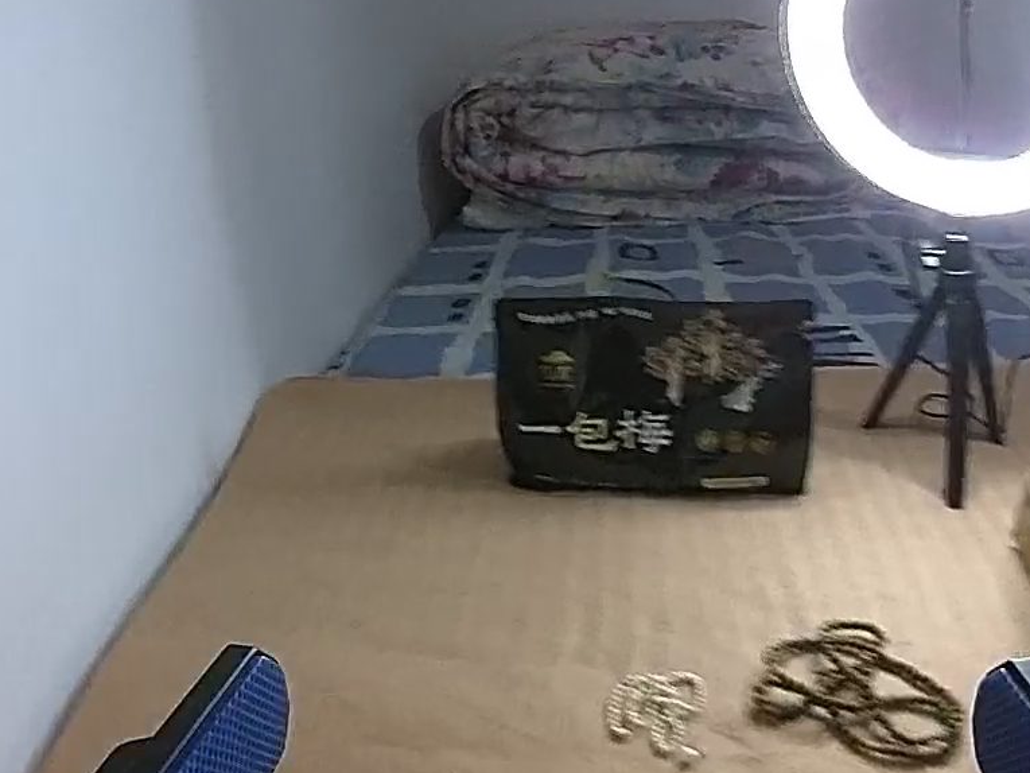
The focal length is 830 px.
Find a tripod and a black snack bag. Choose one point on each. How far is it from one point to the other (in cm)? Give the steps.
Tripod: at (964, 46), depth ~ 49.4 cm
Black snack bag: at (657, 416), depth ~ 60.9 cm
Offset across the image ~ 32.9 cm
Depth offset = 60.9 - 49.4 = 11.5 cm
Straight-line distance = sqrt(offset across the image**2 + depth offset**2) = sqrt(32.9**2 + 11.5**2) = 34.9 cm
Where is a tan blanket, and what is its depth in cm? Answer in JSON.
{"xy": [419, 652], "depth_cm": 47.9}
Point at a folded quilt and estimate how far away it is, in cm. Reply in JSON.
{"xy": [621, 127], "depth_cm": 127.0}
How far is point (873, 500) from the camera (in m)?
0.608
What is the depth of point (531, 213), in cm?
132.1
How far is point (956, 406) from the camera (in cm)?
60.3
